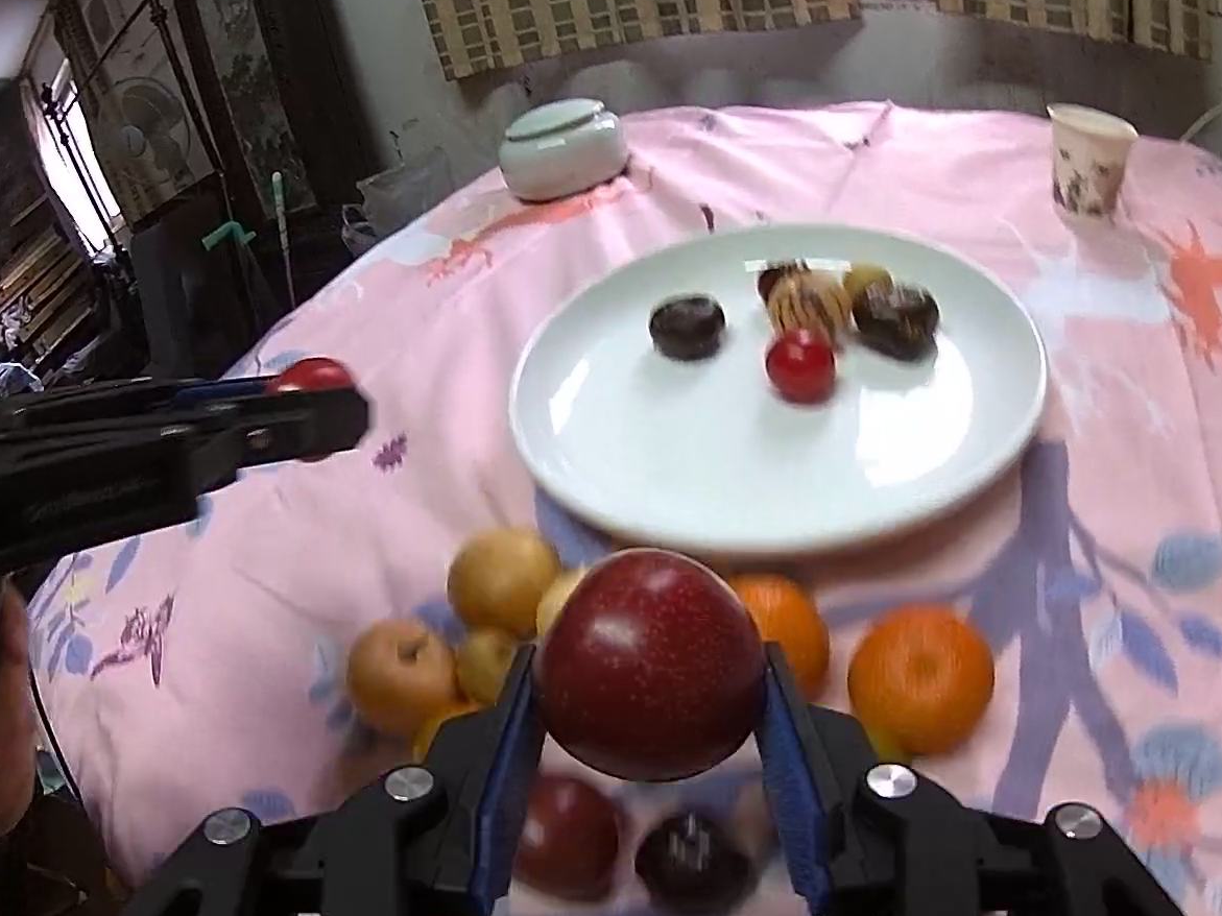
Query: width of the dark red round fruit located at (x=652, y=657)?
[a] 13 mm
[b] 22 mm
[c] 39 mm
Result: c
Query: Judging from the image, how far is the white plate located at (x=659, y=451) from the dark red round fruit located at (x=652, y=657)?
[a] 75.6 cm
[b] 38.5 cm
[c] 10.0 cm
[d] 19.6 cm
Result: d
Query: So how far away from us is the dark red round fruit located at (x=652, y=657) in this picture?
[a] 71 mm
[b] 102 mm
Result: b
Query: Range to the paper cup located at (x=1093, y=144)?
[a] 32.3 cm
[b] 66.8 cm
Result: a
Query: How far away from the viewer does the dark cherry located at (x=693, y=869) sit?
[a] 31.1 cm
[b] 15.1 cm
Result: b
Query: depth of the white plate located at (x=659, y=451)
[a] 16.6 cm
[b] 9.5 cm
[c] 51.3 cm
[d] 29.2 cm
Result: d
